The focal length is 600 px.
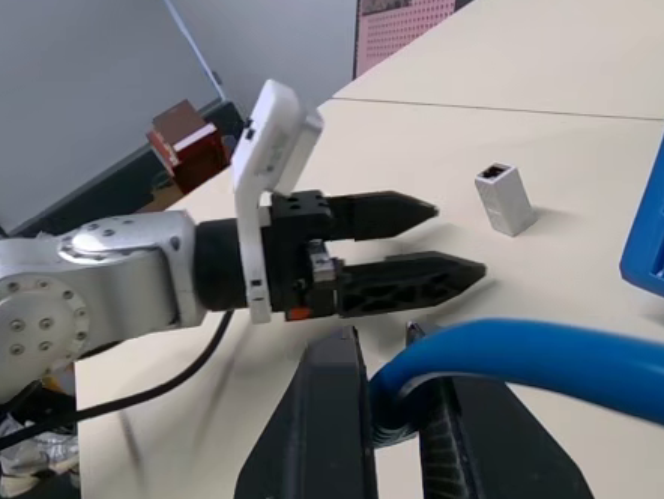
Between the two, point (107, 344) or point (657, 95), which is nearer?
point (107, 344)

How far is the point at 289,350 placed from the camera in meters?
0.319

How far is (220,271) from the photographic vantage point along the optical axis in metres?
0.280

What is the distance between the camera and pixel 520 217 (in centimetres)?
30.8

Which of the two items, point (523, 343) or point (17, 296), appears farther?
point (17, 296)

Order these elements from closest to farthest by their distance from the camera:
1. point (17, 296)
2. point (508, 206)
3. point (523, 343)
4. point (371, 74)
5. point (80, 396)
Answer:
point (523, 343), point (17, 296), point (508, 206), point (80, 396), point (371, 74)

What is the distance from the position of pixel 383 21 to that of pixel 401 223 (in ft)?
3.089

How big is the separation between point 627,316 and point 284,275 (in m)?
0.146

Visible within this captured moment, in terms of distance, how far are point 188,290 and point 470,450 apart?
0.231 metres

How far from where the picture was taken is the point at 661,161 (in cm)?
19.2

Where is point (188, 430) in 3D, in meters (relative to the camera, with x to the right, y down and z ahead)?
(-0.075, 0.095, 0.303)

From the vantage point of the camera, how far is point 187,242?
276 mm

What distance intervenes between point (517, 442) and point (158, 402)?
11.95 inches

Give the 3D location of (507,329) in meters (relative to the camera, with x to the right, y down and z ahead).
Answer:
(0.018, 0.008, 0.060)

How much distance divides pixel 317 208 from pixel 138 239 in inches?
3.30

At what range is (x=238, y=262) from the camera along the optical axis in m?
0.279

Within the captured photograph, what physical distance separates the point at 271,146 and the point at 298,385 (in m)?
0.186

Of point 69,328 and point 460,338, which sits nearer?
point 460,338

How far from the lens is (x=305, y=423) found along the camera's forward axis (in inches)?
2.68

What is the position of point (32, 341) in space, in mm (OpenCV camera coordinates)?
(-129, 40, 249)

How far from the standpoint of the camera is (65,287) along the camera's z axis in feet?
0.822

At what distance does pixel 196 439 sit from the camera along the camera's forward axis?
0.294 meters

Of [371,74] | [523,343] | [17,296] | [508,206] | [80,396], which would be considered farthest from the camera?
[371,74]
